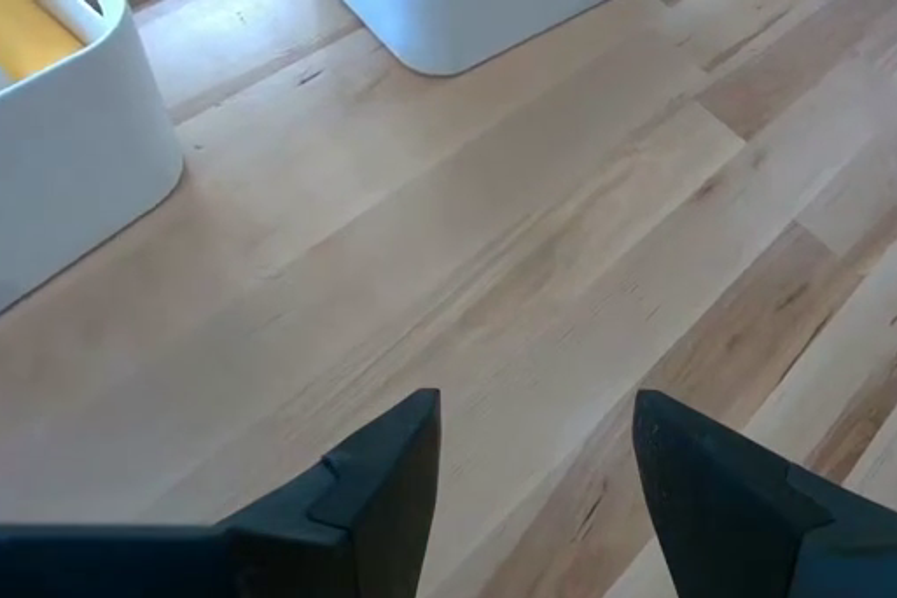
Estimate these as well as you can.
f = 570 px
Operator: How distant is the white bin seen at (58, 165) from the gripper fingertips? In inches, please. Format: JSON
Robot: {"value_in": 7.4}
